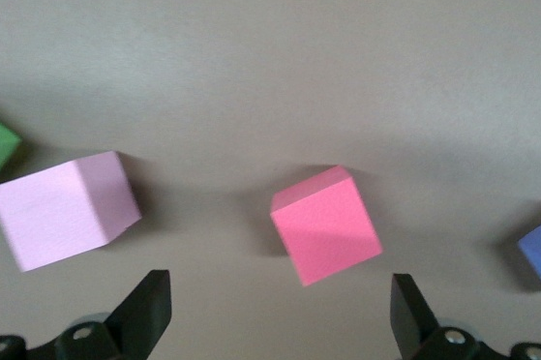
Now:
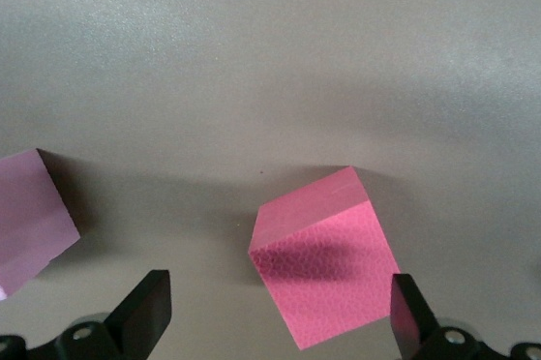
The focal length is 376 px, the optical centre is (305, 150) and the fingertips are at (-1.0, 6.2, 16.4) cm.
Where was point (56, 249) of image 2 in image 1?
[127, 221]
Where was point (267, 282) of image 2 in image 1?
[282, 235]
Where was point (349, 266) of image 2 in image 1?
[340, 226]
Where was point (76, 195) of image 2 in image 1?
[141, 185]
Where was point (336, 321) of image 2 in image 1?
[331, 264]
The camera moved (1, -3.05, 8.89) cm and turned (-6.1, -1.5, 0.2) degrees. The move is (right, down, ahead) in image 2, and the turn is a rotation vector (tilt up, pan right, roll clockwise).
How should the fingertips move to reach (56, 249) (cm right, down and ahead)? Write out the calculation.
Same point in image 1: (127, 221)
Lens distortion: small
Without the rotation = (127, 221) rotated by (6.1, 1.5, -0.2) degrees = (141, 180)
Parallax in x = 141 - 56 = 85 px
Pixels from centre = 141 - 305 = -164 px
Depth = (focal length * move right - pixels from centre * move ahead) / parallax = (376 * 1 - (-164) * 8.89) / 85 = (376 - (-1457.96)) / 85 = 1833.96 / 85 = 21.6 cm
Right of the camera = (x - centre x) * depth / focal length = (56 - 305) * 21.6 / 376 = -14.3 cm
Down from the camera = (y - centre y) * depth / focal length = (249 - 150) * 21.6 / 376 = 5.7 cm
From the fingertips = (right, down, depth) - fingertips = (-14.3, 5.7, 21.6) - (-1.0, 6.2, 16.4) = (-13.3, -0.5, 5.2) cm
Would closing now pinch that exact spot? no
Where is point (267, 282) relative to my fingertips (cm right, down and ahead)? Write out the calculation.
Same point in image 1: (282, 235)
Lens distortion: small
Without the rotation = (282, 235) rotated by (6.1, 1.5, -0.2) degrees = (292, 194)
Parallax in y = 194 - 282 = -88 px
Pixels from centre = 194 - 150 = 44 px
Depth = (focal length * move down - pixels from centre * move ahead) / parallax = (376 * (-3.05) - 44 * 8.89) / (-88) = (-1146.8 - 391.16) / (-88) = -1537.96 / (-88) = 17.5 cm
Right of the camera = (x - centre x) * depth / focal length = (267 - 305) * 17.5 / 376 = -1.8 cm
Down from the camera = (y - centre y) * depth / focal length = (282 - 150) * 17.5 / 376 = 6.1 cm
From the fingertips = (right, down, depth) - fingertips = (-1.8, 6.1, 17.5) - (-1.0, 6.2, 16.4) = (-0.8, -0.1, 1.1) cm
Would closing now pinch that exact spot? maybe
